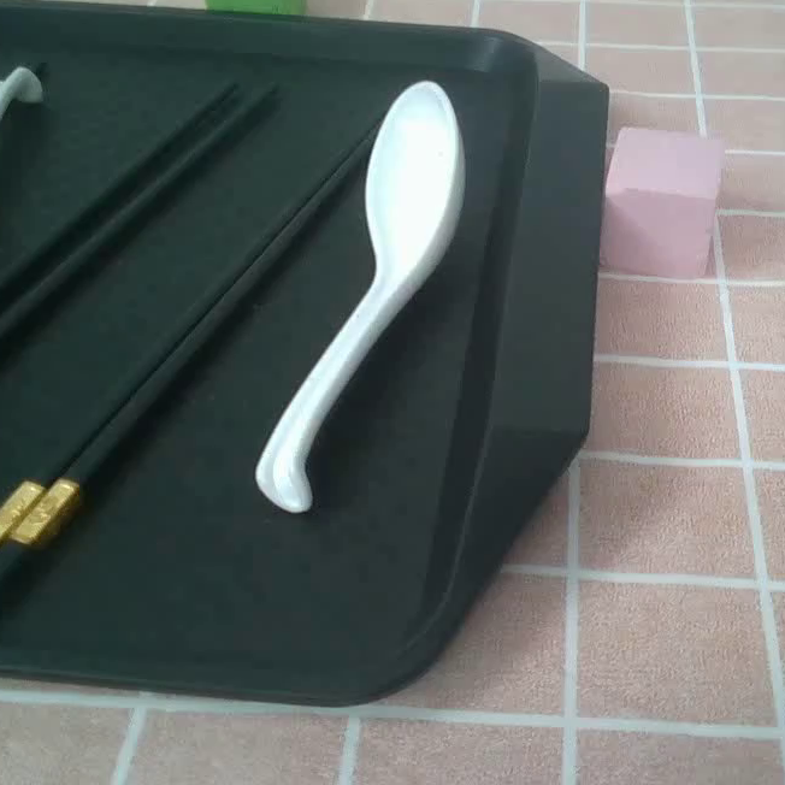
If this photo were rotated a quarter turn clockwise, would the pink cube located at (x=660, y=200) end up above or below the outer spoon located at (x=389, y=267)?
below
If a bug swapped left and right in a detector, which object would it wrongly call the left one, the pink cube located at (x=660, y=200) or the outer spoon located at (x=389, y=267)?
the pink cube
